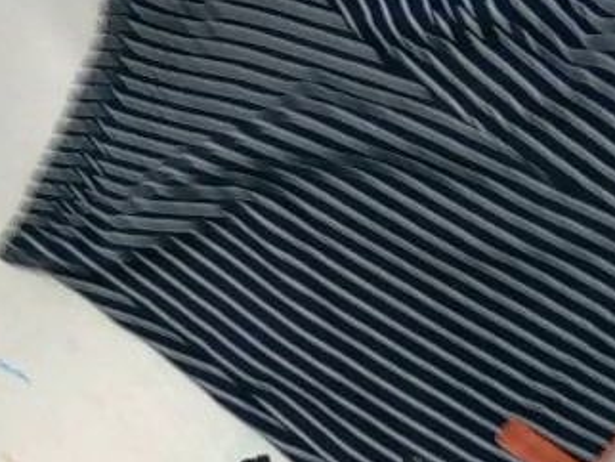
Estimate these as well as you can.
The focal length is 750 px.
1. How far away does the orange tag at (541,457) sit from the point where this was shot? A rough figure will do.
About 23 cm.
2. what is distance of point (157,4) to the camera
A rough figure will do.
About 28 cm.
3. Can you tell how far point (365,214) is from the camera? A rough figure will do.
About 25 cm.
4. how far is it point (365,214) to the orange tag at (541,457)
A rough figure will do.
About 10 cm.
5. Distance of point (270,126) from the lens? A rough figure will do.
About 27 cm.
